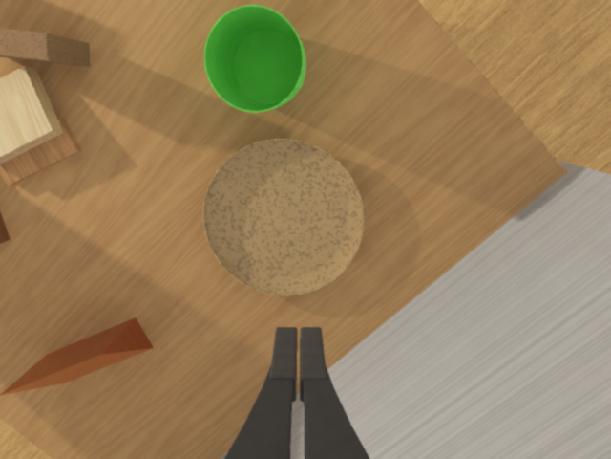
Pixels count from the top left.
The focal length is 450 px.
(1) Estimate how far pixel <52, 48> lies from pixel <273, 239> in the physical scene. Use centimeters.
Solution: 29 centimetres
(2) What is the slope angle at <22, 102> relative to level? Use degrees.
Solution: 11°
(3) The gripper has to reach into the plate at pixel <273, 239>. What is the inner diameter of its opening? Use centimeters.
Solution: 18 centimetres
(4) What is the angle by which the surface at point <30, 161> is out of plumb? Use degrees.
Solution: 90°
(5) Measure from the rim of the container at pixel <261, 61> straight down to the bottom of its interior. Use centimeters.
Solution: 9 centimetres
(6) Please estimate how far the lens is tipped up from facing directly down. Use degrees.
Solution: 17°
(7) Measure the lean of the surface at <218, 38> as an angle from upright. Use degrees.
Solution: 1°
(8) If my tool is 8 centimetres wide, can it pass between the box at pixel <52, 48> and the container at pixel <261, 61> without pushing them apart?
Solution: yep
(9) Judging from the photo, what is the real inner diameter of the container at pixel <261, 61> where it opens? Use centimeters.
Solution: 8 centimetres
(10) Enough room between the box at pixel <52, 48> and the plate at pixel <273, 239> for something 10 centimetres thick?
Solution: yep
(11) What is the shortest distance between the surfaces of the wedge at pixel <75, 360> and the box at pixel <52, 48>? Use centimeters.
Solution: 30 centimetres
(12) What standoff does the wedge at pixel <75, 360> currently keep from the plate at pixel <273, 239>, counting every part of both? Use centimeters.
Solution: 14 centimetres
